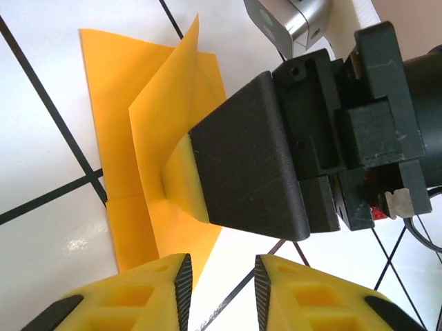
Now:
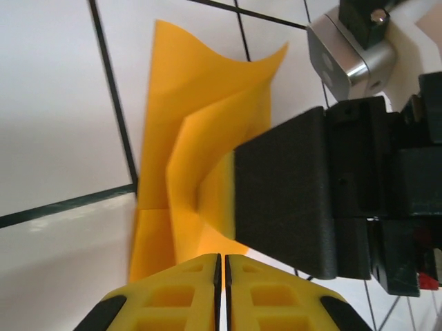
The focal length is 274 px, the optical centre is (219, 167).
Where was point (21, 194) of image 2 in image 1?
out of view
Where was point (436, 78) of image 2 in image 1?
moved
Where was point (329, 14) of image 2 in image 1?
out of view
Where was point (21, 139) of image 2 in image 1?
out of view
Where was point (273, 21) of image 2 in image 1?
out of view
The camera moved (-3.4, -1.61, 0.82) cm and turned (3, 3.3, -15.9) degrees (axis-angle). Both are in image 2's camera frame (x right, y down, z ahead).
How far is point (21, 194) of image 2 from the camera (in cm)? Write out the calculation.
Match in image 1: out of view, so can't triangulate
Depth ≈ 9.7 cm
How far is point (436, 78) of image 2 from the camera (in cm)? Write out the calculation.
Match in image 1: it moved, so can't triangulate
Depth ≈ 7.9 cm
